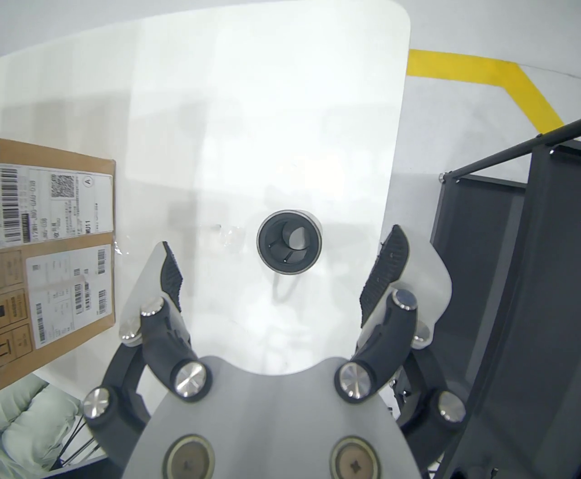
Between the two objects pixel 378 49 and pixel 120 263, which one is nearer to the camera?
pixel 378 49

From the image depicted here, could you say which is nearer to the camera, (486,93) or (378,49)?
(378,49)

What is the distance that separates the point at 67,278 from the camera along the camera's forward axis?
0.760 feet

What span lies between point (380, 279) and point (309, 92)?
0.21 meters

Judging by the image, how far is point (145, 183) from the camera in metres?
0.27

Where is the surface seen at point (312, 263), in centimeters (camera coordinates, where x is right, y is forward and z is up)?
(2.2, 16.4, -2.6)

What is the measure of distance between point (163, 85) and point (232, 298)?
270 millimetres

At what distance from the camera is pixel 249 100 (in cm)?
23.2

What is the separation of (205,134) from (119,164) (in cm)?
13.0

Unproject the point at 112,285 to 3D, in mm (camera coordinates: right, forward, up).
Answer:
(-237, 290, -79)

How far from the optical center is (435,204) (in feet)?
2.44

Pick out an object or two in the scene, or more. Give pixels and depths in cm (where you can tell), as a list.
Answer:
- black cylinder (289, 249)
- black rack (490, 254): 66.4 cm

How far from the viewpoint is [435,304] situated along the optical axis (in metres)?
0.07

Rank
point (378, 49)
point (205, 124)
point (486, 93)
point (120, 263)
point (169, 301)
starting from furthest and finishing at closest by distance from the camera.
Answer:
point (486, 93), point (120, 263), point (205, 124), point (378, 49), point (169, 301)

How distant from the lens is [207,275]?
0.865 feet

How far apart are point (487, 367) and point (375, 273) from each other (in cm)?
52.5

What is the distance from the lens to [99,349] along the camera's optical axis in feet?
1.04

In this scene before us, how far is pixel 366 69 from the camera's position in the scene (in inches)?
8.10
